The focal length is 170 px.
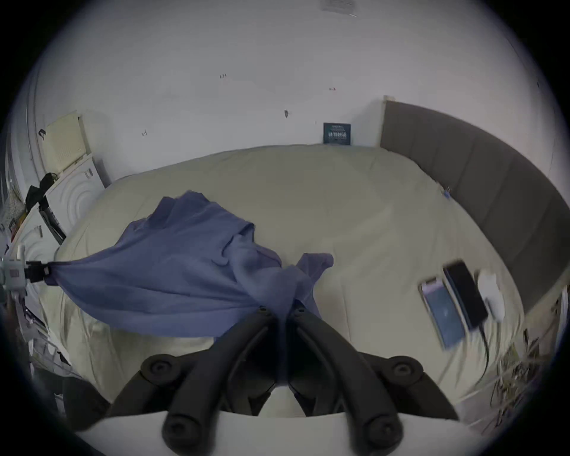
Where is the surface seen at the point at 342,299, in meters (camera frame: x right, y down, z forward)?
(0.091, 0.113, 0.244)

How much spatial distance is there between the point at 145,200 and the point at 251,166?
0.47 m

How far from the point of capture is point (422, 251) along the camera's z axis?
0.924 ft

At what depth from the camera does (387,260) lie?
0.28 m

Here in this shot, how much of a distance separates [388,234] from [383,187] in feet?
0.69

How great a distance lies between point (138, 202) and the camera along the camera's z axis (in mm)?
529

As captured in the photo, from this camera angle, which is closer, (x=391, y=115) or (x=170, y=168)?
(x=391, y=115)

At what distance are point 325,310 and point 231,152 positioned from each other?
0.92m

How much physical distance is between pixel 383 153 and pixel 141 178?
1.43m

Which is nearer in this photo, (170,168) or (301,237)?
(301,237)

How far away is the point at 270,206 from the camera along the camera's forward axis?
431mm

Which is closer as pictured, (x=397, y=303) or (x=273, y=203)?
(x=397, y=303)

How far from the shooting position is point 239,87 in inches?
27.32

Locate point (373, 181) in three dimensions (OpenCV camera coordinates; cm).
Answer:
(29.0, -15.2, 49.1)

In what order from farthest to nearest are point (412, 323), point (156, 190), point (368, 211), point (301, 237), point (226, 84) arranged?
1. point (226, 84)
2. point (156, 190)
3. point (368, 211)
4. point (301, 237)
5. point (412, 323)

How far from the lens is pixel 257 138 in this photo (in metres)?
0.91

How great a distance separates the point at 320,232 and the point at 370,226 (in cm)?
12.0

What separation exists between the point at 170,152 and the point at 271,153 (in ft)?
2.41

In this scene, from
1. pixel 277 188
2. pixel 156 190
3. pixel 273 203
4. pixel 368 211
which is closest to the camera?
pixel 368 211

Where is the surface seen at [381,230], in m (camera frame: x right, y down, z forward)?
(0.214, 0.004, 0.338)

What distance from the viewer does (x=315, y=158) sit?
0.68 metres

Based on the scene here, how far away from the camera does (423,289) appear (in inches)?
9.03

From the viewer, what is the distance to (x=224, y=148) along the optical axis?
0.93 m
